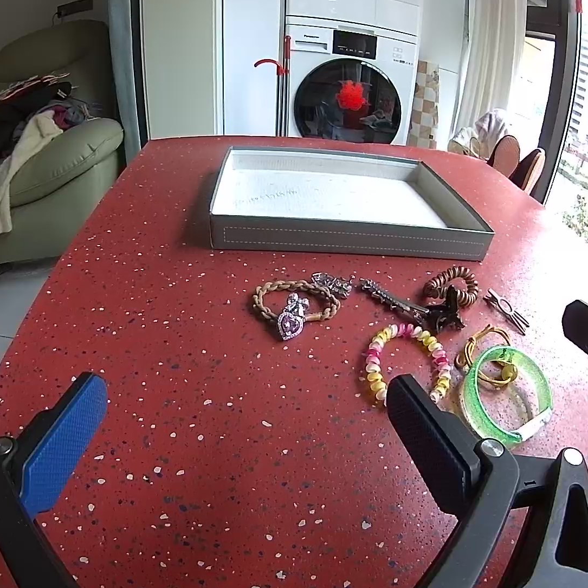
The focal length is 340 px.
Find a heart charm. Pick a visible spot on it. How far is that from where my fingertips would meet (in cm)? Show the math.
Where the fingertips would meet: at (243, 366), depth ≈ 13.1 cm
Heart charm: at (295, 307), depth ≈ 22.8 cm
Ahead = object depth − fingertip depth = 22.8 − 13.1 = 9.7 cm
Right of the fingertips ≈ 3.5 cm
Down from the fingertips ≈ -1.5 cm
Straight-line distance = √(ahead² + right² + down²) = √(9.7² + 3.5² + (-1.5)²) = 10.4 cm
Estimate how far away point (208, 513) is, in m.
0.133
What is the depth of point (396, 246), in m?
0.291
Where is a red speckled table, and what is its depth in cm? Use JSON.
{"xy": [187, 451], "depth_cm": 16.1}
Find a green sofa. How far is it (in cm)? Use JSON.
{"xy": [36, 169], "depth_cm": 85.9}
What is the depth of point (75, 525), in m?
0.120
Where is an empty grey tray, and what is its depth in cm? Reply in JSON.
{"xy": [349, 237], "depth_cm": 28.8}
